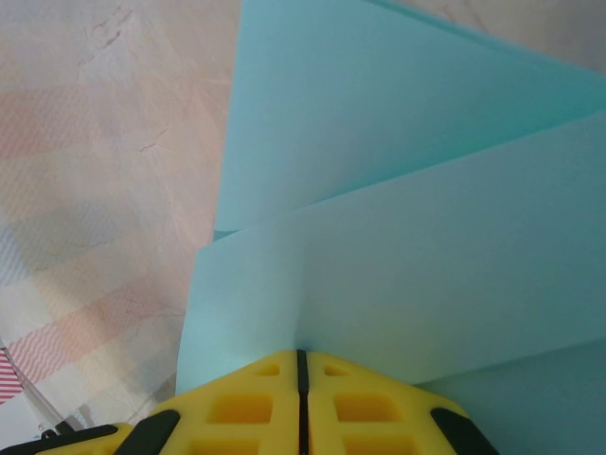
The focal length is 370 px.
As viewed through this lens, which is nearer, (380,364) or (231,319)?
(380,364)

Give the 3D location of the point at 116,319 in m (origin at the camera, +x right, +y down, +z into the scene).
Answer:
(-0.086, 0.043, 0.175)

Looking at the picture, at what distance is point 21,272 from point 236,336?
0.241 meters

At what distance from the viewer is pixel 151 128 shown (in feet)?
0.319

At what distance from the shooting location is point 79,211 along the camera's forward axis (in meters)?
0.152

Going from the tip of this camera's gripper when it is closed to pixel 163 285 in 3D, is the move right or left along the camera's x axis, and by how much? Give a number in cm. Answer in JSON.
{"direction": "left", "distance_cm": 4.9}

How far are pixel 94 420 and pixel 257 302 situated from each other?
0.999ft

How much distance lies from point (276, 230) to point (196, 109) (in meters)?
0.033

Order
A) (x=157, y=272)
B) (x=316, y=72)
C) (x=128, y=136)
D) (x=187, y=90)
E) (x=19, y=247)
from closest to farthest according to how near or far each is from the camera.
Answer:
(x=316, y=72) → (x=187, y=90) → (x=128, y=136) → (x=157, y=272) → (x=19, y=247)

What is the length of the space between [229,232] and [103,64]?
0.191ft

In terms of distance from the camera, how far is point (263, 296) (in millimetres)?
95

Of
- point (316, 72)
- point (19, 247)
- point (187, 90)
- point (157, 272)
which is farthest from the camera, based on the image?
point (19, 247)

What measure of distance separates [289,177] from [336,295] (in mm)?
27

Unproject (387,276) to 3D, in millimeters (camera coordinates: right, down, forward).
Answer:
(17, 9, 70)

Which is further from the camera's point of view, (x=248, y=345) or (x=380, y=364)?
(x=248, y=345)

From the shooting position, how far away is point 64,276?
201mm

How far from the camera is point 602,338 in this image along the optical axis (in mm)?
51

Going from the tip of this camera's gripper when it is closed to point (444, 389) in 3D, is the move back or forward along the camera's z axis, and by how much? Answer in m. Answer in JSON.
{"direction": "back", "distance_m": 0.023}

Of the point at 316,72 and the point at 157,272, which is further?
the point at 157,272

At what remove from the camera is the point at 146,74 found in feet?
0.296

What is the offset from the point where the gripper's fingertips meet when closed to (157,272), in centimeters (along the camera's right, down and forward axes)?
(-5.0, -2.0, 3.5)

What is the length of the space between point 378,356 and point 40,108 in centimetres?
14.6

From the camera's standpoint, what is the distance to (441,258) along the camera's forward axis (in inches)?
2.44

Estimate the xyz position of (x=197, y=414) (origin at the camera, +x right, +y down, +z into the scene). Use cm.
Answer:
(-1.7, 3.1, 6.2)

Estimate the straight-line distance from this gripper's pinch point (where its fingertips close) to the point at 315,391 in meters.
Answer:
0.025

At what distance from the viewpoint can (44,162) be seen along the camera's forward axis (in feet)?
0.510

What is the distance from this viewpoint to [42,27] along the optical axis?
0.371ft
